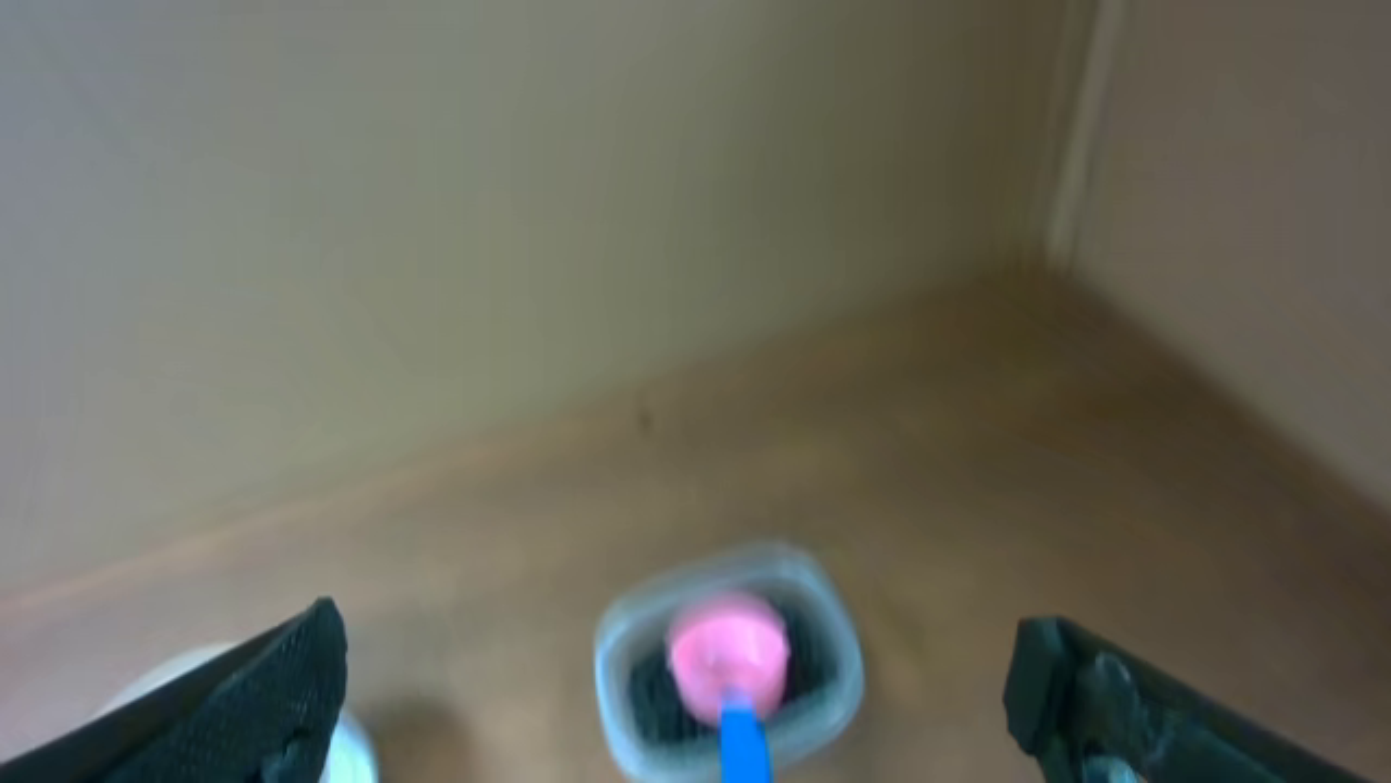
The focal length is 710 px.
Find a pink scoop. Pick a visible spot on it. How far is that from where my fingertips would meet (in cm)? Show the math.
Where the fingertips would meet: at (687, 648), depth ≈ 9.5 cm
Pink scoop: at (727, 640), depth ≈ 46.1 cm
Forward = object depth - fingertip depth = 46.1 - 9.5 = 36.6 cm
Right of the fingertips ≈ 2.5 cm
Down from the fingertips ≈ 12.9 cm
Straight-line distance = √(forward² + right² + down²) = √(36.6² + 2.5² + 12.9²) = 38.9 cm
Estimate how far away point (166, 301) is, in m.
0.551
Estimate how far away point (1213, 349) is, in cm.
61.7
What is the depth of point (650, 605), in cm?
47.6
